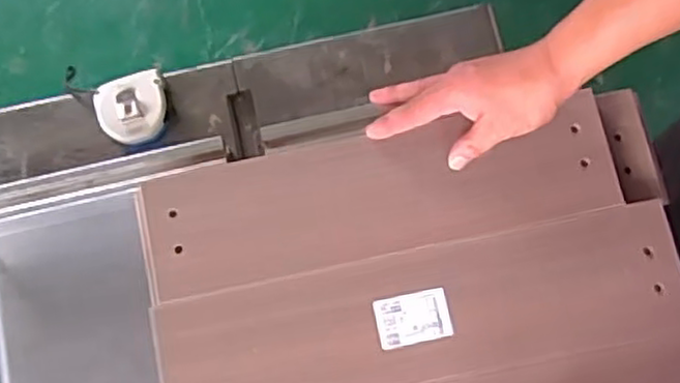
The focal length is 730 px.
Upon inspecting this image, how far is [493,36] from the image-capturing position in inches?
30.22

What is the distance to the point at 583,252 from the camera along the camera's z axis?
63.1cm

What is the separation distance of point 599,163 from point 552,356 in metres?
0.181

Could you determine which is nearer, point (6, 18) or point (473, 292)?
point (473, 292)

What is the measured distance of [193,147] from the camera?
69.7 cm

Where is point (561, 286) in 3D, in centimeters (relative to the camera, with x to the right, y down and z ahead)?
(19.2, 8.2, 62.3)

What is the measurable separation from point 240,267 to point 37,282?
23.1 cm

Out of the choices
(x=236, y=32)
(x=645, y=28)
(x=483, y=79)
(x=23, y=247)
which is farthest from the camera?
(x=236, y=32)

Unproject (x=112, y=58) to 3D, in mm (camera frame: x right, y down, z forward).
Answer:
(-548, -320, 1766)

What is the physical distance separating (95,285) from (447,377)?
35.5 cm

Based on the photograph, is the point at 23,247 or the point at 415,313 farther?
the point at 23,247

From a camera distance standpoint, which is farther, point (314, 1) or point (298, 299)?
point (314, 1)

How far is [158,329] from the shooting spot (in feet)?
2.066

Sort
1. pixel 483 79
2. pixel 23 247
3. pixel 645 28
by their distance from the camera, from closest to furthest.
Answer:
1. pixel 645 28
2. pixel 483 79
3. pixel 23 247

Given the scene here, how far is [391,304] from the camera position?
62.6cm

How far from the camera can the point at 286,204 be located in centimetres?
65.4

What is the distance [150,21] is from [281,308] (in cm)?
134.1

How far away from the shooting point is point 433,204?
25.48 inches

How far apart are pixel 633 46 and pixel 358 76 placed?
29.5 centimetres

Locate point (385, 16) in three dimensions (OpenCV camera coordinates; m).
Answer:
(0.118, -0.456, 1.882)

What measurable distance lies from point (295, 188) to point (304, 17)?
128.0cm

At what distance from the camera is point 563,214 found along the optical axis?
642 millimetres

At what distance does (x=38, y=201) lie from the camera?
693 millimetres
